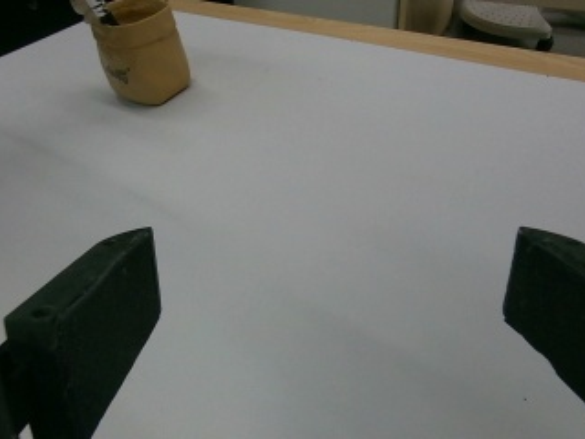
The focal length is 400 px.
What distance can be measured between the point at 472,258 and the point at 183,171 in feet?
0.706

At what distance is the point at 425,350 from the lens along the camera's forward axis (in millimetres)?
193

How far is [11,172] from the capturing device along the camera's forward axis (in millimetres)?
334

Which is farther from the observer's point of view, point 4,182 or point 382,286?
point 4,182

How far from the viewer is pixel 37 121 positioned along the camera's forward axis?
39.1 cm

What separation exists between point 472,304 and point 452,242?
43 mm

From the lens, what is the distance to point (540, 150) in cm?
28.6

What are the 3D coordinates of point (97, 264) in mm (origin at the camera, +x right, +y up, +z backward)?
(-37, -8, -75)

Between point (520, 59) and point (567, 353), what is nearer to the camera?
point (567, 353)

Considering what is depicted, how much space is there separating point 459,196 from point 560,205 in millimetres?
60

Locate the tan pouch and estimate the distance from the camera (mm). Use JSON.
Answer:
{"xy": [141, 55], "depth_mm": 355}

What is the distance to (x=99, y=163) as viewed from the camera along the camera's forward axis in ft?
1.086

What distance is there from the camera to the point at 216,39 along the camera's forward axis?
1.607 feet

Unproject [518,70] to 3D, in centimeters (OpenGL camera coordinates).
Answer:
(23.1, 15.3, -40.2)

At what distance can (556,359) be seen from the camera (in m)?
0.081

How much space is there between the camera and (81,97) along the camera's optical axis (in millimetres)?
417

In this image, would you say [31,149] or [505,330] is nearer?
[505,330]

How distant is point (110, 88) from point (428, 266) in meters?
0.378
